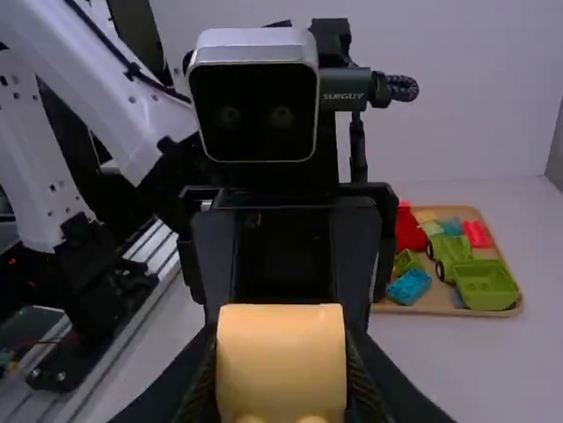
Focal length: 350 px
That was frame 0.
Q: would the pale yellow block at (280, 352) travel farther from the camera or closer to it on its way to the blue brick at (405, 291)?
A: Farther.
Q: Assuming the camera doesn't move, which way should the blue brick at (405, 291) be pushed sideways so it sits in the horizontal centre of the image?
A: Left.
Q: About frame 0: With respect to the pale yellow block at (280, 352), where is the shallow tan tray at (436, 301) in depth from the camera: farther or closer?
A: Farther.
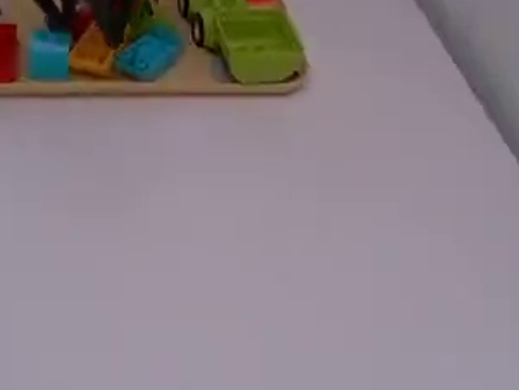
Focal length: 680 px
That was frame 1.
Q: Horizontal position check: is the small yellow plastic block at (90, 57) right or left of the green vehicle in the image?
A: Left.
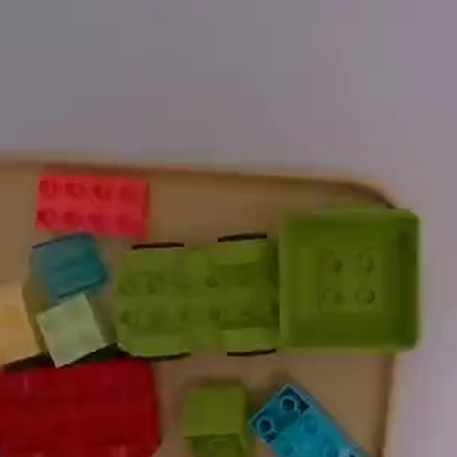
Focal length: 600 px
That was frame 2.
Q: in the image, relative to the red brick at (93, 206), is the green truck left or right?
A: Right.
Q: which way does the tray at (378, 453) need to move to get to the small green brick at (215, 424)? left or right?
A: Left.
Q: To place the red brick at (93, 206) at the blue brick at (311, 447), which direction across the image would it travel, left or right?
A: Right.
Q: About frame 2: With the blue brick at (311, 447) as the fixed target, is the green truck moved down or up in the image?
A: Down.
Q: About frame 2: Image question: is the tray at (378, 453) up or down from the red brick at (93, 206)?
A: Down.
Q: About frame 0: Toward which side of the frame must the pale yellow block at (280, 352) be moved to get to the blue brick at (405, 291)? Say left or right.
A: Right.
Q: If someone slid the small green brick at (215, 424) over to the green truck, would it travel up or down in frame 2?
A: Up.
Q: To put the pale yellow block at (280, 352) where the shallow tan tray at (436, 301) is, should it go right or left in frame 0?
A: Right.
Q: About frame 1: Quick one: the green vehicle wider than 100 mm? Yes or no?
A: No.
